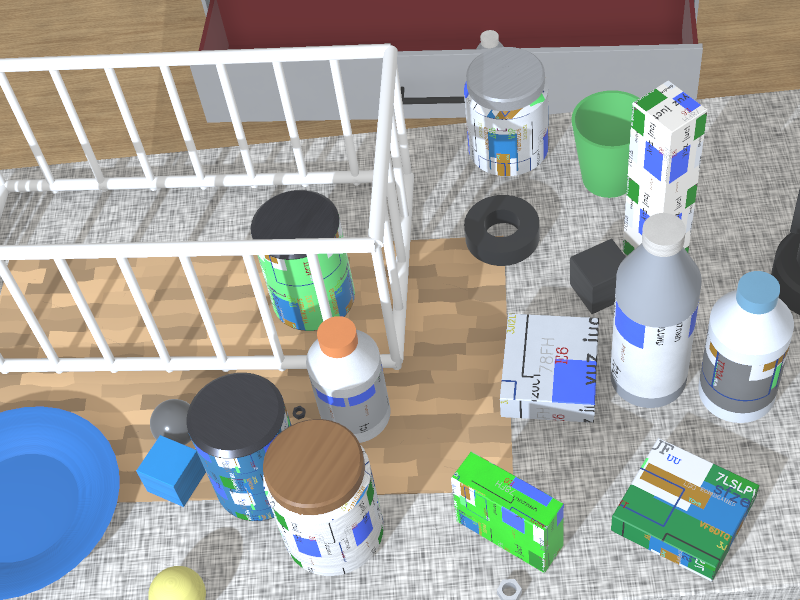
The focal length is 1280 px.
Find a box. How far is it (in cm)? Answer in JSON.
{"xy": [550, 368], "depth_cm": 104.0}
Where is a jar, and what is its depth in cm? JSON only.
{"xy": [323, 497], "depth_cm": 89.5}
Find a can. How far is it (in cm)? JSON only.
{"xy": [237, 438], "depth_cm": 93.5}
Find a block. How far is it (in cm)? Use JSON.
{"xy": [596, 275], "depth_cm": 107.9}
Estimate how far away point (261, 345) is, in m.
1.118
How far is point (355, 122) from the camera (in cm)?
242.8
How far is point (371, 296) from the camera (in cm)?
113.8
